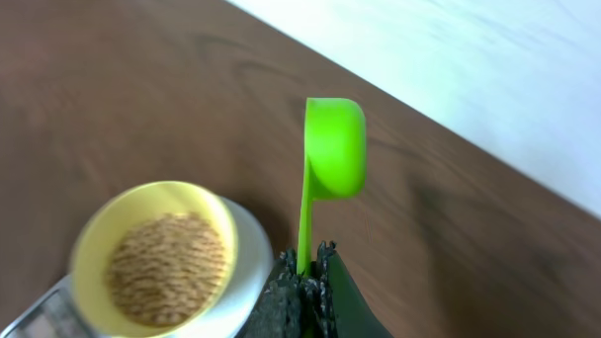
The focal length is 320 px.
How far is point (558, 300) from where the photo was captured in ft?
1.025

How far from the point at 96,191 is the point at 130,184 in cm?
3.7

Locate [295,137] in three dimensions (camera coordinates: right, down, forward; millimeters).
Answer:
(-7, -39, 402)

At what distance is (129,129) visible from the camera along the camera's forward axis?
1.309 feet

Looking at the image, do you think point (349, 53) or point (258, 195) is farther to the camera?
point (349, 53)

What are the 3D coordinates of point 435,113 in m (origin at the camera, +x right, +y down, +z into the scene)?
(0.177, -0.073, 0.420)

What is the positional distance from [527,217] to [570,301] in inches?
3.46

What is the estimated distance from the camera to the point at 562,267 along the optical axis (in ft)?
1.082

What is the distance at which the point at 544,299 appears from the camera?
31.2 cm

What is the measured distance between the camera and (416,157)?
0.394 meters

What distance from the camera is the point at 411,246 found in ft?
1.098

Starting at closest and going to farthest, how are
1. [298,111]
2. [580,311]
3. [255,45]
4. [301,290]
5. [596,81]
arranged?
1. [301,290]
2. [596,81]
3. [580,311]
4. [298,111]
5. [255,45]

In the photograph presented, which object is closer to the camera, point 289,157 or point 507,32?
point 507,32

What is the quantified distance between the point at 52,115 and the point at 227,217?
1.056ft

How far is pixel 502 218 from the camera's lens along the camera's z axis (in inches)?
14.00

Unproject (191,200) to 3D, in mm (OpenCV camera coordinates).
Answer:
(-95, 27, 280)

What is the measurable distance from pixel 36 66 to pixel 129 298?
399 millimetres

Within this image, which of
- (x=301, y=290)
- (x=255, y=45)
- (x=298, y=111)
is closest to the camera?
(x=301, y=290)

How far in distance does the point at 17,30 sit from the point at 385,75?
1.852 feet

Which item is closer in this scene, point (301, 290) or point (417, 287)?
point (301, 290)

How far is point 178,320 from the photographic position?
9.71 inches

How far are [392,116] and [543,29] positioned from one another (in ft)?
0.591

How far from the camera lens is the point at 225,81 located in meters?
0.449
